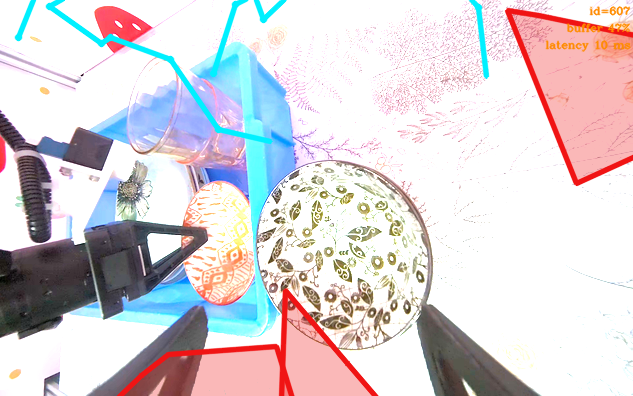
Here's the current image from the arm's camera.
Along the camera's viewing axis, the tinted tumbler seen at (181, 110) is 0.18 meters out.
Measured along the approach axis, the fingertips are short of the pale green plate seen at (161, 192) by 0.25 meters.
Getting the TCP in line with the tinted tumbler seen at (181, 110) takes 0.10 meters to the left and 0.06 meters up.
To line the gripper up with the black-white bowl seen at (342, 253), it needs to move 0.03 meters to the right.
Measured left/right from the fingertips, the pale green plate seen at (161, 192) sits 0.23 meters to the left.
